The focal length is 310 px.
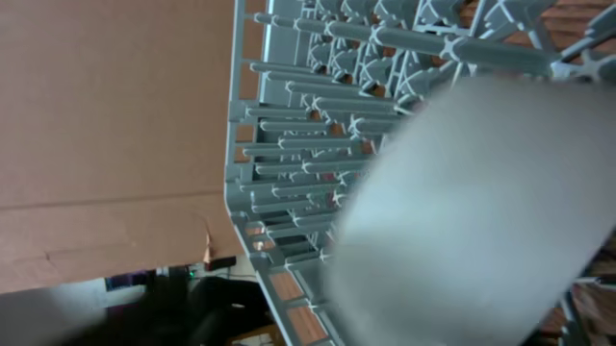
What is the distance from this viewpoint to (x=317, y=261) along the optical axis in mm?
386

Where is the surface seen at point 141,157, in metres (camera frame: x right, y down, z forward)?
(-0.256, -0.026, 0.472)

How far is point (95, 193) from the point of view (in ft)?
1.52

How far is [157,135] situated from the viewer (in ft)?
1.54

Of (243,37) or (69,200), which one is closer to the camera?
(243,37)

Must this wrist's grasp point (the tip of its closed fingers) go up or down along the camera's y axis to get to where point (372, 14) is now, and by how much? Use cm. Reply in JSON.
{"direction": "up", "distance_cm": 18.4}

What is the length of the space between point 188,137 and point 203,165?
0.05 meters

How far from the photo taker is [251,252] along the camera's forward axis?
0.39 m

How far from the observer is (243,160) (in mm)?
468

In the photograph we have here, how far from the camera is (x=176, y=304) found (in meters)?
0.09

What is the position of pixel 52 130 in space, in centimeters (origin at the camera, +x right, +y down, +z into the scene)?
(-34.0, -5.9, 40.8)

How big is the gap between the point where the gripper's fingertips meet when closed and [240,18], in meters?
0.37

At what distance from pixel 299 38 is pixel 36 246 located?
1.589 ft

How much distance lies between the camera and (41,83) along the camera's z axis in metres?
0.39

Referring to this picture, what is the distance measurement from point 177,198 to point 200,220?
0.06m

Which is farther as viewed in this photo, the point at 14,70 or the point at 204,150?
the point at 204,150

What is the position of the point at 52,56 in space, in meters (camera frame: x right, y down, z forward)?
(-0.316, -0.146, 0.380)

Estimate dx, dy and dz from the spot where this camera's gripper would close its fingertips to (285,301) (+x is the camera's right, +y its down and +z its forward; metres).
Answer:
(-0.024, 0.098, 0.228)

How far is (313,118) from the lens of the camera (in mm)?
420

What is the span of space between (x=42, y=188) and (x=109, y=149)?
100 mm

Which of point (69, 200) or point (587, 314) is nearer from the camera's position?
point (587, 314)

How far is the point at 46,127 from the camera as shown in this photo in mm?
405

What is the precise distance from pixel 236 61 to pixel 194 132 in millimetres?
152

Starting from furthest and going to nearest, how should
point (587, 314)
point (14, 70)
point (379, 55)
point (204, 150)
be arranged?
point (204, 150) → point (14, 70) → point (379, 55) → point (587, 314)

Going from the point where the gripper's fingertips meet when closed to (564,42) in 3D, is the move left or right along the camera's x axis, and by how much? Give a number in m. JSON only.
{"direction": "right", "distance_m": 0.139}

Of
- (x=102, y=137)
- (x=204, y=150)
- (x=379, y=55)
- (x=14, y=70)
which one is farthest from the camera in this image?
(x=204, y=150)

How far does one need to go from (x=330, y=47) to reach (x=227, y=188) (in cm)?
25.2
